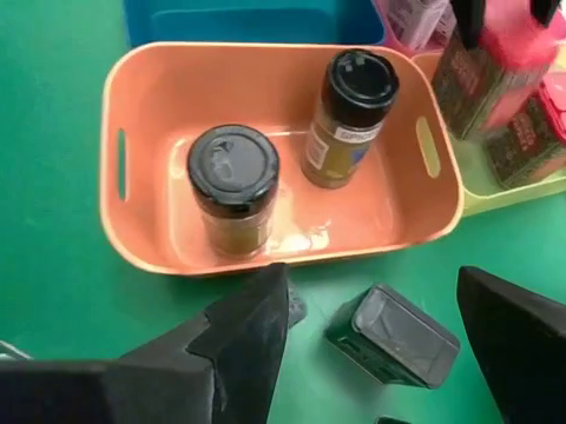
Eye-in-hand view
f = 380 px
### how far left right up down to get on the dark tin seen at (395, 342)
Right: 1.8 cm / down: 7.5 cm.

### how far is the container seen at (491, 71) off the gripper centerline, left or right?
Right: 9.1 cm.

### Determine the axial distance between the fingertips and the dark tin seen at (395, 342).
6.5 cm.

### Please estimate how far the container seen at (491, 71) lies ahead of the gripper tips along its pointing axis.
17.7 cm.

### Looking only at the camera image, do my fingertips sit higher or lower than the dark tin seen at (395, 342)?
Higher.

